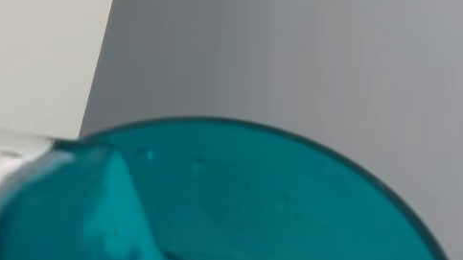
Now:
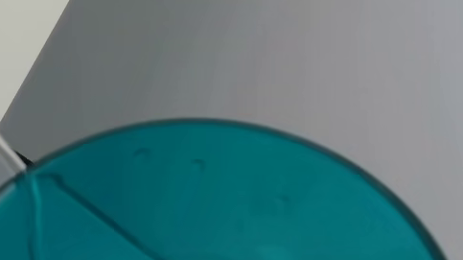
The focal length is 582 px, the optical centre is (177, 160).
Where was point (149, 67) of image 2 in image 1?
[201, 102]
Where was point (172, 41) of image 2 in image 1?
[216, 70]
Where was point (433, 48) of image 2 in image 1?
out of view
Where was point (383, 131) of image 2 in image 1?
out of view
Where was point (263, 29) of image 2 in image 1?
[304, 30]
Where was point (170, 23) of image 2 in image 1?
[210, 53]
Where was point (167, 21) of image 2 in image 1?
[207, 52]
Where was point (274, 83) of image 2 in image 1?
[332, 81]
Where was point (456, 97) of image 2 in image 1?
out of view
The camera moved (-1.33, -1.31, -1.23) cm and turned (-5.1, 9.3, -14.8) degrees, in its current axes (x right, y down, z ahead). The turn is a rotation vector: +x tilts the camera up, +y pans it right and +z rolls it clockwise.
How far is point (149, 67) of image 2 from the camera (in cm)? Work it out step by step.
Same point in image 1: (201, 102)
Lens distortion: small
Corrected for the turn = (201, 102) rotated by (5.1, -9.3, 14.8) degrees = (128, 45)
Parallax in y = 45 - 67 = -22 px
Pixels from centre = 45 - 160 = -115 px
Depth = (focal length * move down - pixels from centre * move ahead) / parallax = (582 * (-1.31) - (-115) * (-1.23)) / (-22) = (-762.42 - 141.45) / (-22) = -903.87 / (-22) = 41.1 cm
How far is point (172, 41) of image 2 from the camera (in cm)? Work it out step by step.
Same point in image 1: (216, 70)
Lens distortion: small
Corrected for the turn = (216, 70) rotated by (5.1, -9.3, 14.8) degrees = (151, 18)
Parallax in y = 18 - 41 = -23 px
Pixels from centre = 18 - 160 = -142 px
Depth = (focal length * move down - pixels from centre * move ahead) / parallax = (582 * (-1.31) - (-142) * (-1.23)) / (-23) = (-762.42 - 174.66) / (-23) = -937.08 / (-23) = 40.7 cm
